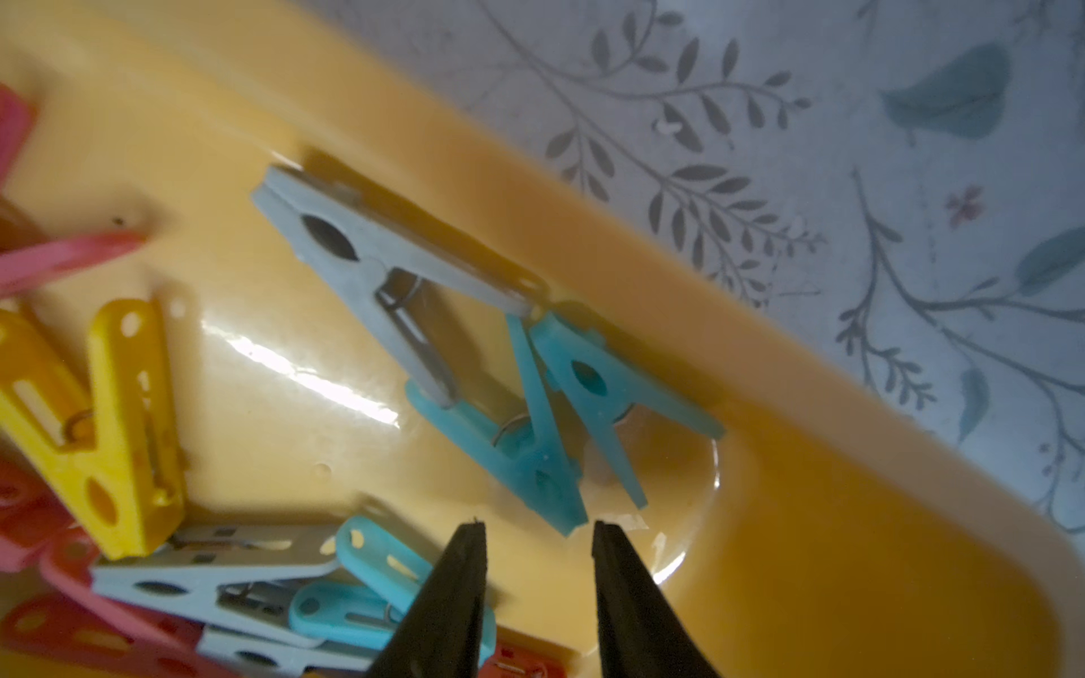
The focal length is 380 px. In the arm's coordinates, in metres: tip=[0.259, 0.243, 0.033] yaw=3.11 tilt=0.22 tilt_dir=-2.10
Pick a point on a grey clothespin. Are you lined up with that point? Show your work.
Grey clothespin: pixel (364, 258)
Where the gripper would land: (534, 503)
Offset right in the picture ≈ -0.035 m
Offset up in the picture ≈ 0.067 m
Picture right, in the arm's axes = (cos(yaw), sin(yaw)) = (cos(3.11), sin(3.11)) = (-1.000, 0.032)
Picture up, in the arm's axes = (-sin(yaw), cos(yaw)) = (-0.032, -1.000)
Move = offset right * picture right + offset up * picture up = -0.035 * (-1.000, 0.032) + 0.067 * (-0.032, -1.000) = (0.033, -0.068) m
New position = tip + move = (0.259, 0.243) + (0.033, -0.068) = (0.292, 0.175) m
Length of the move = sqrt(0.033^2 + (-0.068)^2) = 0.076 m
Lined up (within 0.02 m)? 0.076 >= 0.02, so no
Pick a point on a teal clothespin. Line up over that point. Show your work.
Teal clothespin: pixel (528, 464)
Where the gripper would land: (534, 503)
Offset right in the picture ≈ -0.003 m
Offset up in the picture ≈ 0.021 m
Picture right, in the arm's axes = (cos(yaw), sin(yaw)) = (cos(3.11), sin(3.11)) = (-1.000, 0.032)
Picture up, in the arm's axes = (-sin(yaw), cos(yaw)) = (-0.032, -1.000)
Move = offset right * picture right + offset up * picture up = -0.003 * (-1.000, 0.032) + 0.021 * (-0.032, -1.000) = (0.002, -0.021) m
New position = tip + move = (0.259, 0.243) + (0.002, -0.021) = (0.261, 0.222) m
Length of the move = sqrt(0.002^2 + (-0.021)^2) = 0.021 m
Lined up already (within 0.02 m)? 0.021 >= 0.02, so no
